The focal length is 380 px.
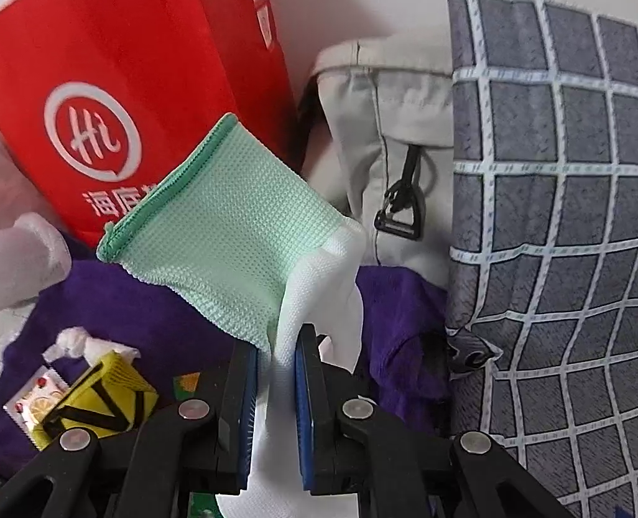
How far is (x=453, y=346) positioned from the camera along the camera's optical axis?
20.2 cm

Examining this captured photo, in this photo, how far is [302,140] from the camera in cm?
29.6

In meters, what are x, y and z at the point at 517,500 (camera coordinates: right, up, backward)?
(0.038, -0.045, -0.054)

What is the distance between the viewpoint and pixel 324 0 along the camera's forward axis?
0.841ft

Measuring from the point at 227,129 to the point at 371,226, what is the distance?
16.3 cm

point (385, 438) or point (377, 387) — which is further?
point (377, 387)

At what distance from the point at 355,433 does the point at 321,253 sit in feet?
0.201

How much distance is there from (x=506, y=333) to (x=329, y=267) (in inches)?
5.42

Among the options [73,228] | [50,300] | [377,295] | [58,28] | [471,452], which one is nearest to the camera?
[471,452]

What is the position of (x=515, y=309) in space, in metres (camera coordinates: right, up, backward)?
(0.109, -0.029, -0.191)

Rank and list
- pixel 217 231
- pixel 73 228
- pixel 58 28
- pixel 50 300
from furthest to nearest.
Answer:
pixel 73 228 > pixel 50 300 > pixel 58 28 > pixel 217 231

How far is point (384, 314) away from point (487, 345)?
0.077 metres

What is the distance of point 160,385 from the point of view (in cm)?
25.9

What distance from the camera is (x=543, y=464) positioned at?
17.1 centimetres

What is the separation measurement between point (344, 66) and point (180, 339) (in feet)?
0.755

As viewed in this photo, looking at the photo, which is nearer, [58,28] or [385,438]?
[385,438]

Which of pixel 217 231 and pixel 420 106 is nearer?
pixel 217 231

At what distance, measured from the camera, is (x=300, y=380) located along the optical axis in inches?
3.62

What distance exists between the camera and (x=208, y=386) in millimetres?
88

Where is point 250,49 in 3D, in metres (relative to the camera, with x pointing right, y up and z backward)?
(-0.041, 0.134, -0.216)

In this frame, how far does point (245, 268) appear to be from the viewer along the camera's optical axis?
0.376 feet

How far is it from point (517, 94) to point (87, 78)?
0.243m

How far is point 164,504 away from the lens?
0.048 meters
